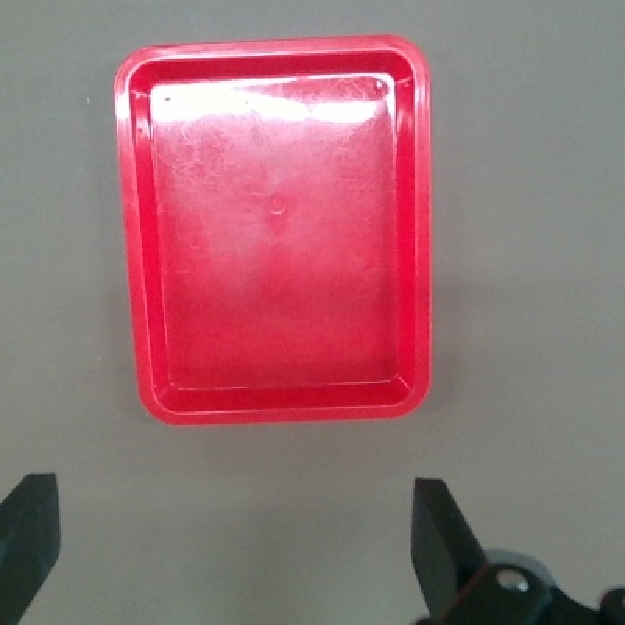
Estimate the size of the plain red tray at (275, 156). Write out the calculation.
Physical size ≈ 33.3 cm
Edges: (270, 40), (287, 419)
Size in pixels = √((287 - 270)² + (419 - 40)²) = 379 px
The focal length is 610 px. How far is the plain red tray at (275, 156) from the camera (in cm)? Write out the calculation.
Depth = focal length · physical size / size in pixels = 610 · 33.3 / 379 = 53.6 cm
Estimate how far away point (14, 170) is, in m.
0.546
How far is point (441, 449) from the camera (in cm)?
58.5
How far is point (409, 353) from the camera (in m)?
0.556
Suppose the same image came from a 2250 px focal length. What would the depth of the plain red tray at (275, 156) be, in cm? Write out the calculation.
Depth = focal length · physical size / size in pixels = 2250 · 33.3 / 379 = 197.7 cm
